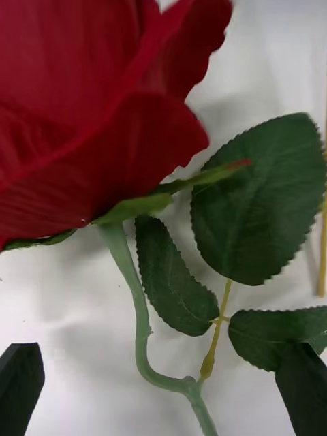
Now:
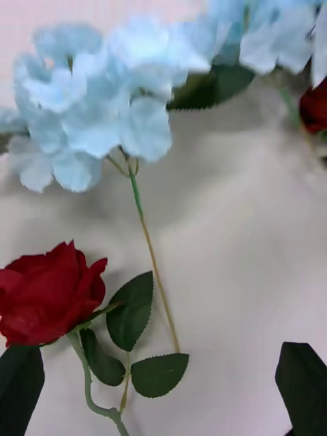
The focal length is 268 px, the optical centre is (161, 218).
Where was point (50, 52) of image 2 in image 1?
out of view
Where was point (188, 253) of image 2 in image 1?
out of view
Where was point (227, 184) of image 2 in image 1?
out of view
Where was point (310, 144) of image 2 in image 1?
out of view
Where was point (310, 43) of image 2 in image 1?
out of view
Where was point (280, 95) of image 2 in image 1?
out of view
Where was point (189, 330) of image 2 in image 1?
out of view
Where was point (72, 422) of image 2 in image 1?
[109, 368]
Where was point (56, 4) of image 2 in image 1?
out of view
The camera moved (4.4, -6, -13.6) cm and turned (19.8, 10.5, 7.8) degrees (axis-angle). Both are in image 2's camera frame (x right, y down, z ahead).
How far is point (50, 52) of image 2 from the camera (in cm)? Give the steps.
Match in image 1: out of view, so can't triangulate
Estimated depth ≈ 18.6 cm
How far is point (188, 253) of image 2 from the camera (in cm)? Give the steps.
Match in image 1: out of view, so can't triangulate
Estimated depth ≈ 27.2 cm
